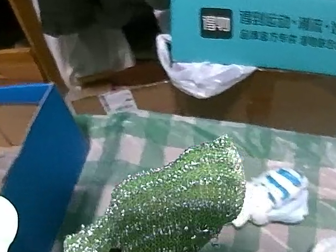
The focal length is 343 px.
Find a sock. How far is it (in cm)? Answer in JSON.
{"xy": [281, 195], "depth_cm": 29.9}
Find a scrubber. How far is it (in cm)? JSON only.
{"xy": [179, 206], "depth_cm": 12.2}
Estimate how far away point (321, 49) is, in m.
0.466
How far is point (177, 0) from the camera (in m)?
0.482
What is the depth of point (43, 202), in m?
0.325
